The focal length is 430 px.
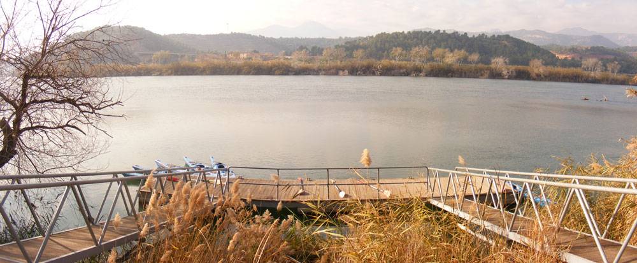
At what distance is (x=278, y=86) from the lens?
62625 millimetres

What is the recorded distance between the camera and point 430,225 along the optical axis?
563cm

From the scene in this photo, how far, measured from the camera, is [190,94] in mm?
50812

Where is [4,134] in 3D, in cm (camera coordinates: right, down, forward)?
(-553, 4, 754)

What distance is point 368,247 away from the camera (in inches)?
167

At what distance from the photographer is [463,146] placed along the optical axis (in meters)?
22.8

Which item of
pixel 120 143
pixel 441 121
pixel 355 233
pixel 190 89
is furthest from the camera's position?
pixel 190 89

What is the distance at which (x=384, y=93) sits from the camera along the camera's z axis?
5484cm

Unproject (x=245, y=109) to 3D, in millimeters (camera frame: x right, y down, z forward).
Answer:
(-6536, -1998, 38406)

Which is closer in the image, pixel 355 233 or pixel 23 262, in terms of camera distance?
pixel 23 262

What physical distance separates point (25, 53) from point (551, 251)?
860 centimetres

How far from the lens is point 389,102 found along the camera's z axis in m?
45.5

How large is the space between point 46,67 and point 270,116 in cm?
2603

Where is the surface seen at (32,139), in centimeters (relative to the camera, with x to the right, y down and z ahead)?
(-572, 17, 859)

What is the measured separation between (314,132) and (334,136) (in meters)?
1.68

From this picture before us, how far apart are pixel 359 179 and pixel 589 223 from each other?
9.91 meters

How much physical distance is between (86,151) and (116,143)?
44.4 ft

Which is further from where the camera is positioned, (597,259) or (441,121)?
(441,121)

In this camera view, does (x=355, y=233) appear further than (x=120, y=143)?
No

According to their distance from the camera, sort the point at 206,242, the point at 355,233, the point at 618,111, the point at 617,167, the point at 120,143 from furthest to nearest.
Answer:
the point at 618,111
the point at 120,143
the point at 617,167
the point at 355,233
the point at 206,242

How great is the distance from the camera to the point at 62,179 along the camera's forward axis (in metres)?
10.8

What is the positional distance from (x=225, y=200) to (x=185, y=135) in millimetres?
22469

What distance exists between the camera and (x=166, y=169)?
23.1ft
